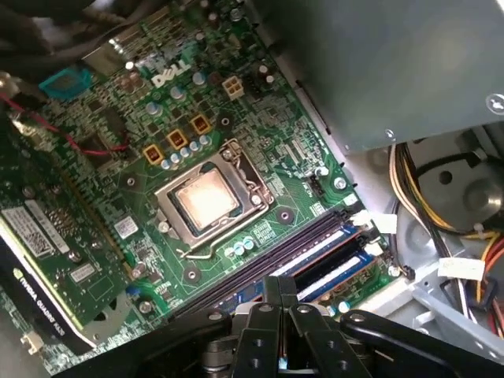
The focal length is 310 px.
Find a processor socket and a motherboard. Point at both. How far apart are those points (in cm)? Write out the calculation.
Processor socket: pixel (210, 200), depth ≈ 20.6 cm
Motherboard: pixel (186, 181), depth ≈ 20.5 cm
Gap in the image plane ≈ 2.0 cm
Depth gap = 20.6 - 20.5 = 0.1 cm
Total distance = √(gap in the image plane² + depth gap²) = √(2.0² + 0.1²) = 2.0 cm
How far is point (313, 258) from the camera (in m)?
0.195
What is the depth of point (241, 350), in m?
0.085
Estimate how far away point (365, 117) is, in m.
0.159
